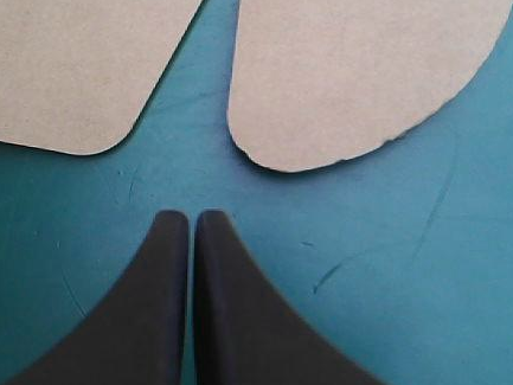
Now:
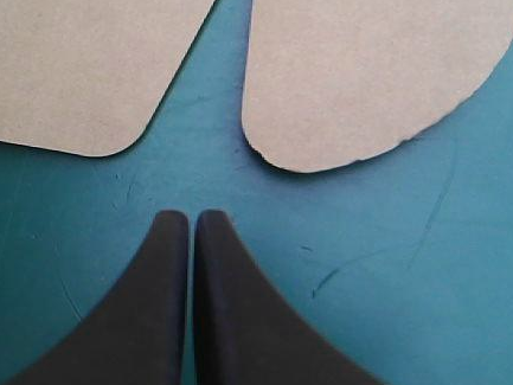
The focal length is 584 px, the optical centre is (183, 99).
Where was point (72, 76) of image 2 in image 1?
[62, 73]
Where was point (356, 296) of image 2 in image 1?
[354, 296]
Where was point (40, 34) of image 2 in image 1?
[29, 31]
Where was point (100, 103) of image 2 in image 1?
[89, 100]
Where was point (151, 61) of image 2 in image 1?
[142, 57]
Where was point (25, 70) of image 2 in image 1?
[13, 67]
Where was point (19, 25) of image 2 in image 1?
[7, 22]
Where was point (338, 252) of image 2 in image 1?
[335, 251]
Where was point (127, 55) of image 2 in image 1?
[117, 51]
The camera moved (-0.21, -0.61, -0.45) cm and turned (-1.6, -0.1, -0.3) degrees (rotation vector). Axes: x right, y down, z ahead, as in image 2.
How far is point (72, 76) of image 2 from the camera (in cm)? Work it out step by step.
In image 1: (62, 73)
Lens distortion: small
Without the rotation = (62, 73) rotated by (1.6, 0.1, 0.3) degrees = (63, 56)
Disparity in y = 56 - 76 = -20 px
Pixels from centre = 56 - 99 = -43 px
Depth = (focal length · move down - pixels from centre · move ahead) / disparity = (584 · (-0.61) - (-43) · (-0.45)) / (-20) = (-356.24 - 19.35) / (-20) = -375.59 / (-20) = 18.8 cm
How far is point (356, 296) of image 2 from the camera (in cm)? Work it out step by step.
In image 1: (354, 296)
Lens distortion: small
Without the rotation = (354, 296) rotated by (1.6, 0.1, 0.3) degrees = (353, 279)
Disparity in y = 279 - 296 = -17 px
Pixels from centre = 279 - 99 = 180 px
Depth = (focal length · move down - pixels from centre · move ahead) / disparity = (584 · (-0.61) - 180 · (-0.45)) / (-17) = (-356.24 - (-81)) / (-17) = -275.24 / (-17) = 16.2 cm
